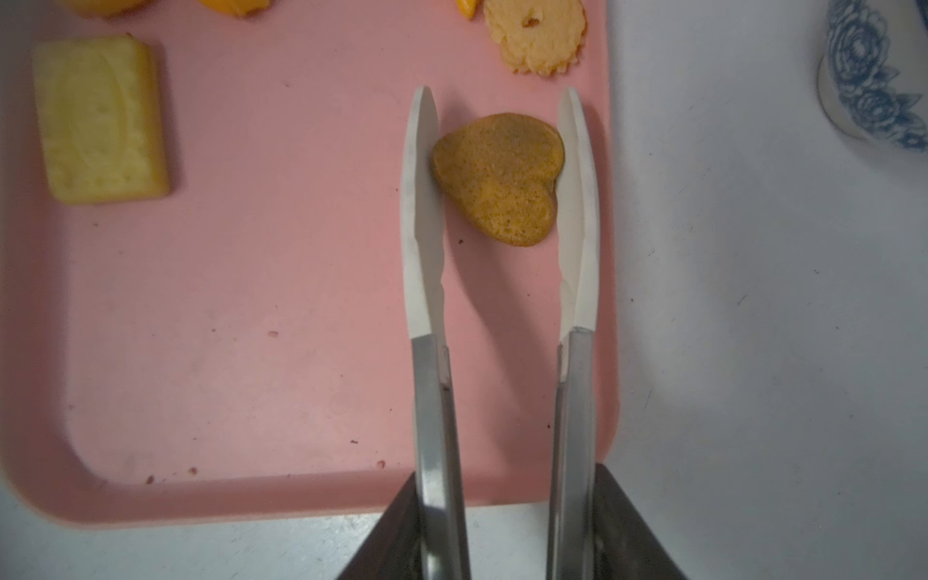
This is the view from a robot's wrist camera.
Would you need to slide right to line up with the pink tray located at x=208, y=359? no
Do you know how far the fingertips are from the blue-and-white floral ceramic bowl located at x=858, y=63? 20.8 cm
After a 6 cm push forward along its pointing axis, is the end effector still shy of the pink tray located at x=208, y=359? no
